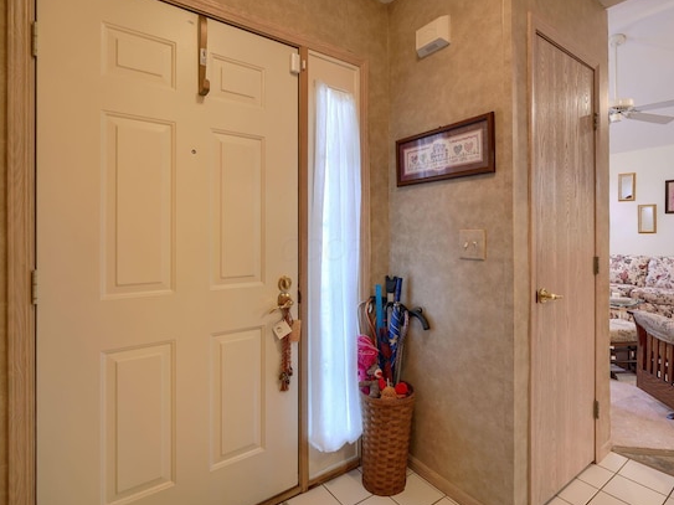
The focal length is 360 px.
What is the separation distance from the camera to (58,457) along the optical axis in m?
1.25

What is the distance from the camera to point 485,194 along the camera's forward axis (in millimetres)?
1516

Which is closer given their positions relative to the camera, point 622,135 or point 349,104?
point 349,104

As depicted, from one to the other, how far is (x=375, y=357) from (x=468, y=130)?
117cm

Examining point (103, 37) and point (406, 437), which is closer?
point (103, 37)

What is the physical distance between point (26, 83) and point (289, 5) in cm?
108

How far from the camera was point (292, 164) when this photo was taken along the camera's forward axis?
5.53 ft

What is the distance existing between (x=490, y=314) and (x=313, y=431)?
39.7 inches

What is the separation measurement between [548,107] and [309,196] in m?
1.18

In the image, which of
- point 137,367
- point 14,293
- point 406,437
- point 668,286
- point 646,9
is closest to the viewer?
point 14,293

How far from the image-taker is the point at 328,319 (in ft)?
5.86

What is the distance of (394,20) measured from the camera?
1.97 metres

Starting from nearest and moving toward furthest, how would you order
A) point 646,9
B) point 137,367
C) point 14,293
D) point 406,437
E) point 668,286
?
point 14,293, point 137,367, point 406,437, point 646,9, point 668,286

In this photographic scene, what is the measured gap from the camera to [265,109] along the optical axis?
1.60 m

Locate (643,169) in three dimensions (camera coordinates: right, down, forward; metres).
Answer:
(4.99, -1.36, 5.52)

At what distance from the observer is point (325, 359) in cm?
178

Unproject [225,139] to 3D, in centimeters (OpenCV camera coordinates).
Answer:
(-46, -47, 152)

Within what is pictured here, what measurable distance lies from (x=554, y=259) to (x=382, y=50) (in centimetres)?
144

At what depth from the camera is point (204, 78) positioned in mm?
1435

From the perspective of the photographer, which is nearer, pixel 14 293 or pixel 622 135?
pixel 14 293

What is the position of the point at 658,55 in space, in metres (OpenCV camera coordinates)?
(2.68, -1.65, 2.81)

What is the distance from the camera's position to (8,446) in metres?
1.17

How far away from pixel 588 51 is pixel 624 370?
298 centimetres
